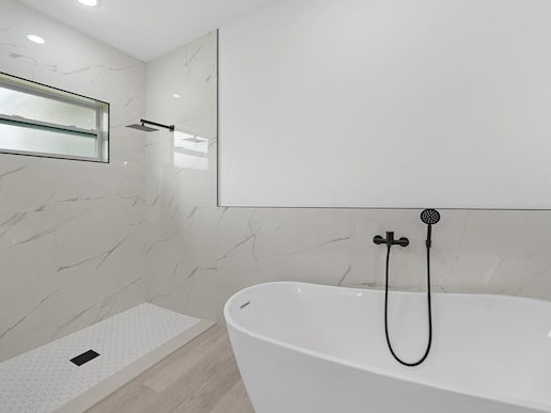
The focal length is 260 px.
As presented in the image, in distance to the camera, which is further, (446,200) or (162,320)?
(162,320)

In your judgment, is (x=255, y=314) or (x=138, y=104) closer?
(x=255, y=314)

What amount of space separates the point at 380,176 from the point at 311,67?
2.93ft

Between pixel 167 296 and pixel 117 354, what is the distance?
71 cm

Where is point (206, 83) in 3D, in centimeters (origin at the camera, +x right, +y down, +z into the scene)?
(-59, -106, 221)

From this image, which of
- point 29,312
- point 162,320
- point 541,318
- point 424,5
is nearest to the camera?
point 541,318

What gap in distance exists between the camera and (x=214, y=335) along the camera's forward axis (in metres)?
2.08

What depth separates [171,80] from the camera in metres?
2.43

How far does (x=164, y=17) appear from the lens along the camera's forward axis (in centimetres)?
201

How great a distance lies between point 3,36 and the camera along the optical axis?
1720 mm

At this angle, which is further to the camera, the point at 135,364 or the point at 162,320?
the point at 162,320

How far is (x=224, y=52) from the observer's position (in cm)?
212

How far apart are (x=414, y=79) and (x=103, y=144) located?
2566 mm

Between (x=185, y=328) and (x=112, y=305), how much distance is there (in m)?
0.78

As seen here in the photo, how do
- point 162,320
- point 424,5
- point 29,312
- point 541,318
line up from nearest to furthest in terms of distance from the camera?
point 541,318 < point 424,5 < point 29,312 < point 162,320

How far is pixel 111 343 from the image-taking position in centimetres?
198

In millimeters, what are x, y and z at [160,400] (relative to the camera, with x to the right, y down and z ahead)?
(-608, 1029, 1421)

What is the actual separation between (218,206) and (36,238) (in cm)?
131

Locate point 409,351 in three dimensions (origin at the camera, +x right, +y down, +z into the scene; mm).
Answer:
(717, 771, 1417)

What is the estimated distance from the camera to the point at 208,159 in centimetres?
222

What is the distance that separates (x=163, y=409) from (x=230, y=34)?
2554 mm

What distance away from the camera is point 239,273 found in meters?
2.08

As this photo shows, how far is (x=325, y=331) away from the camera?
155 cm
